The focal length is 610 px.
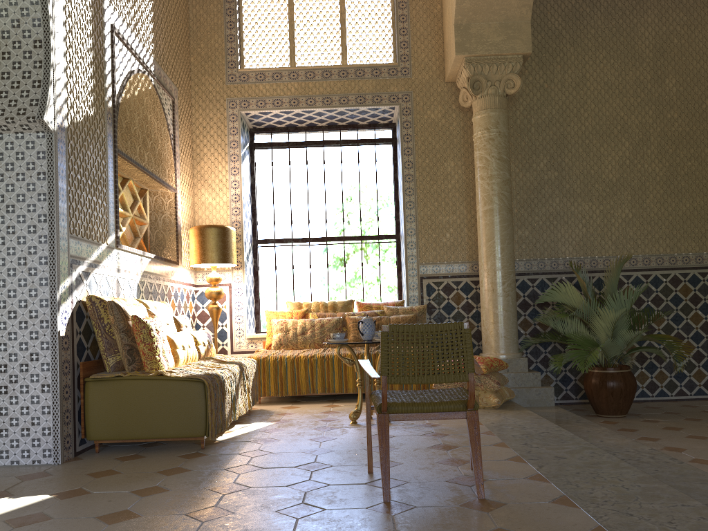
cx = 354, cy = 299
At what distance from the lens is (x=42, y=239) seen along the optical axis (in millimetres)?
5709

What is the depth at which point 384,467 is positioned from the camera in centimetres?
425

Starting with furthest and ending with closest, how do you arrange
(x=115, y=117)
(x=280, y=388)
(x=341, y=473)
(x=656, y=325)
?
(x=656, y=325)
(x=280, y=388)
(x=115, y=117)
(x=341, y=473)

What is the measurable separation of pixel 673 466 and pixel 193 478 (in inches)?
167

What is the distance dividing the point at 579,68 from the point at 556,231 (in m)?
2.93

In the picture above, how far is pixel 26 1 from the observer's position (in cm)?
571

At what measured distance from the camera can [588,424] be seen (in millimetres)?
7702

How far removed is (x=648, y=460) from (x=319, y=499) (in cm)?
338

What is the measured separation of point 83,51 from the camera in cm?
650

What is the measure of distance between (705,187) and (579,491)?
8544mm

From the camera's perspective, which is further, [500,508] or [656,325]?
[656,325]

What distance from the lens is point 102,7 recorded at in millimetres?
7047

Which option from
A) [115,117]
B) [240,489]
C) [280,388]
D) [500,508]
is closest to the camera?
[500,508]

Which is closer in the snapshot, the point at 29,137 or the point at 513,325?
the point at 29,137

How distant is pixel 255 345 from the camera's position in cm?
1066

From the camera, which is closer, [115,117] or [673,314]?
[115,117]

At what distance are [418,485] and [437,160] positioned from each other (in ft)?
24.1

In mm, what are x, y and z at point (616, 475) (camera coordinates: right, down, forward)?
(1991, 1333, 4646)

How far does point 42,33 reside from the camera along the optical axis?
5723 millimetres

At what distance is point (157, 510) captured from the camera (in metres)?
4.16

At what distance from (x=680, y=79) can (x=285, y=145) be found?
7.17 metres

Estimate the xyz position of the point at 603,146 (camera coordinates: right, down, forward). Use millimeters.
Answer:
(4362, -2686, 10713)

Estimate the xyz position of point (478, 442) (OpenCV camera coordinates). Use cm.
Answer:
(87, 100, 430)
